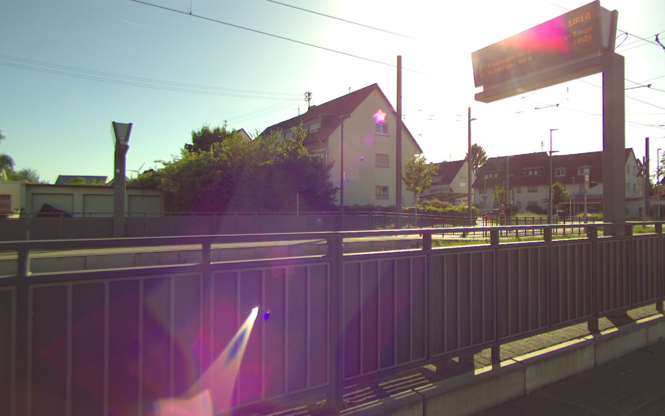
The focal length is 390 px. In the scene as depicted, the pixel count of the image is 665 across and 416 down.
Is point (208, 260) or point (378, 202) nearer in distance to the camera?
point (208, 260)

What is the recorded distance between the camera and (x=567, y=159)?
2706 inches

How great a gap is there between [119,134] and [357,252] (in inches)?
275

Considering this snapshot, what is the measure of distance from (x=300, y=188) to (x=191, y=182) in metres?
6.59

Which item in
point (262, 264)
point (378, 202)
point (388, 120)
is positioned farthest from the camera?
point (388, 120)

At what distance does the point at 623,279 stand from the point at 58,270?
997 centimetres

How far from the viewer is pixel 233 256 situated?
418 inches

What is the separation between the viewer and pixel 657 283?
175 inches

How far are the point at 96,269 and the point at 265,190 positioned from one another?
54.0ft

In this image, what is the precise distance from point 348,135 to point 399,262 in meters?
25.3

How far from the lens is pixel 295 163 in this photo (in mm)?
20743

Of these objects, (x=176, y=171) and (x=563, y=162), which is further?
(x=563, y=162)

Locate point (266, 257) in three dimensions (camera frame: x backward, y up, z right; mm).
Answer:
(-10830, -1302, -1819)

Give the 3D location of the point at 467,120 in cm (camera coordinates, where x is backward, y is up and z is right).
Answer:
(-3348, 722, 1162)

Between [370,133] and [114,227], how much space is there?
26.1m

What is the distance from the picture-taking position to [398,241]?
534 inches

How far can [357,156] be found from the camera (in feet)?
111

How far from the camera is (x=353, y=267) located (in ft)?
27.4

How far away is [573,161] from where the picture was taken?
6755 centimetres

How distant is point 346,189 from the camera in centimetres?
3315

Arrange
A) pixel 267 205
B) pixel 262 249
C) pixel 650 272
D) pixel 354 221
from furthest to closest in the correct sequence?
pixel 267 205 → pixel 354 221 → pixel 262 249 → pixel 650 272

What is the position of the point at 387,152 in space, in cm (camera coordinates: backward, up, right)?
(-3584, 488, 503)

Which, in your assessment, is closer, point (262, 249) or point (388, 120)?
point (262, 249)
